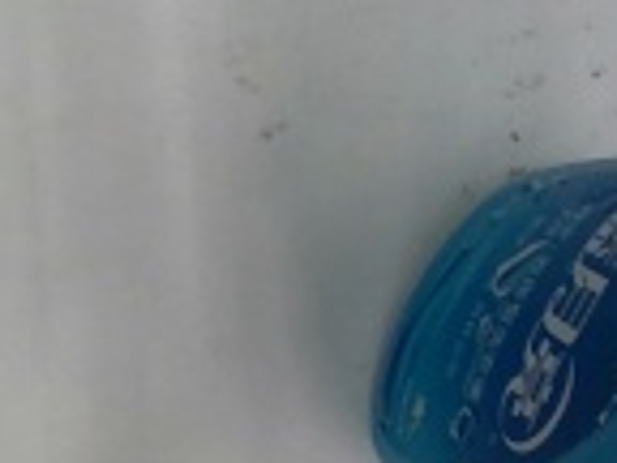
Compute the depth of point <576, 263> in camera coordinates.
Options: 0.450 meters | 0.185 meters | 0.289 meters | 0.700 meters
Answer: 0.185 meters
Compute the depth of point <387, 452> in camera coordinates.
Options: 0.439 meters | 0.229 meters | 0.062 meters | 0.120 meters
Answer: 0.229 meters
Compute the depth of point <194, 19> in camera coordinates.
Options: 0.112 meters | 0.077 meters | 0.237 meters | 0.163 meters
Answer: 0.237 meters
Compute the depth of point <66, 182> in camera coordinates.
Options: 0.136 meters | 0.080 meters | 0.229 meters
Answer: 0.229 meters
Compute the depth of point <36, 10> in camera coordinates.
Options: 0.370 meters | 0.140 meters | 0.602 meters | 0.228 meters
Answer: 0.228 meters
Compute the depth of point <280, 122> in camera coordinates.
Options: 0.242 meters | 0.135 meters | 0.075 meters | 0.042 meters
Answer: 0.242 meters
